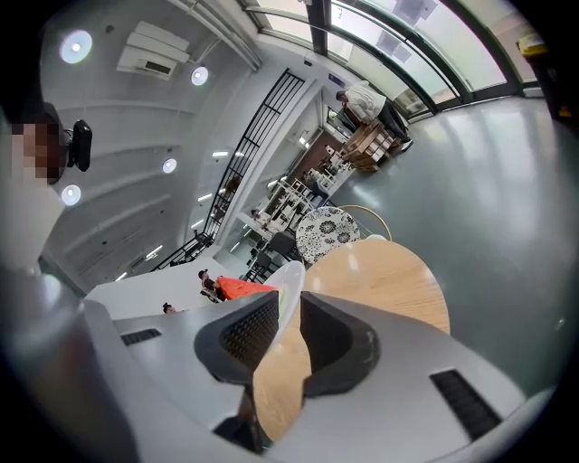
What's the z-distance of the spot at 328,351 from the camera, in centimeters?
6.6 centimeters
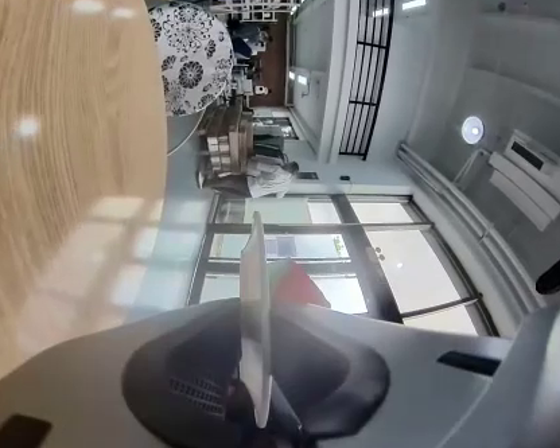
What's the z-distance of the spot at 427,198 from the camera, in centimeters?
382.2 centimeters
